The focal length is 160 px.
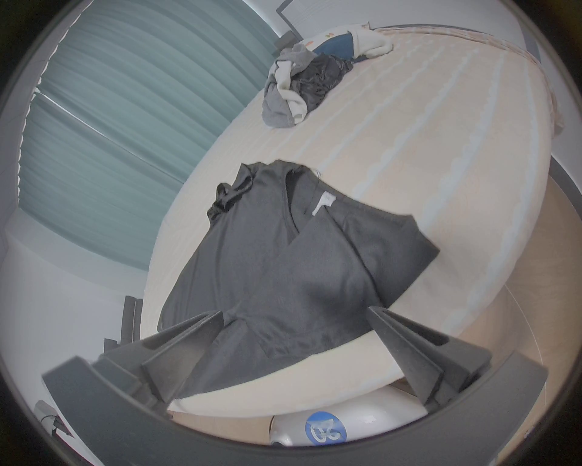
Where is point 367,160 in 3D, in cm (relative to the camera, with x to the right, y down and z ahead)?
(9.6, -9.1, 17.5)

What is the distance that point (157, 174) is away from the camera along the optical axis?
1.234m

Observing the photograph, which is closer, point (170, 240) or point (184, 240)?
point (184, 240)

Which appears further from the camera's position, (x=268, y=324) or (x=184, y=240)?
(x=184, y=240)

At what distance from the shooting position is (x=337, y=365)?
117 millimetres

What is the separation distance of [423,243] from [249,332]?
0.218 m

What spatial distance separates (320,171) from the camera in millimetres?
218

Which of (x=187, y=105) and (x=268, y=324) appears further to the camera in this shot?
(x=187, y=105)

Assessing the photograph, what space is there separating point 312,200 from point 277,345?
17.6cm

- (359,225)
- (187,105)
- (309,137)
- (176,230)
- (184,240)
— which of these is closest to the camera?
(359,225)

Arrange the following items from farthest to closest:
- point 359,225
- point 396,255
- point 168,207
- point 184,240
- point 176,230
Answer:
point 168,207, point 176,230, point 184,240, point 359,225, point 396,255

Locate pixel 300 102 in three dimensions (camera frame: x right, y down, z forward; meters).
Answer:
(0.021, -0.297, 0.293)

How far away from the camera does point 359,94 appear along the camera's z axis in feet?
0.780

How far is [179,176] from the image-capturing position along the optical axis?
4.466 ft

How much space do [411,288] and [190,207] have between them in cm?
77.0

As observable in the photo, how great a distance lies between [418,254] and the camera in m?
0.107

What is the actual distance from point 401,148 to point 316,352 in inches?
9.52

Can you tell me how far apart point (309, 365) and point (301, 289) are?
0.081m

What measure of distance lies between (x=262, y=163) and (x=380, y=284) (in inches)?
11.90

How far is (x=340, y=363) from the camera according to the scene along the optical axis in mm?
116

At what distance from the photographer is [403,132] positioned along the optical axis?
15.3cm

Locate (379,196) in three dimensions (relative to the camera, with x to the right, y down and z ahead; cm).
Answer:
(9.4, -3.9, 15.0)

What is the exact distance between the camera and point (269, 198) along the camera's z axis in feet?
0.845
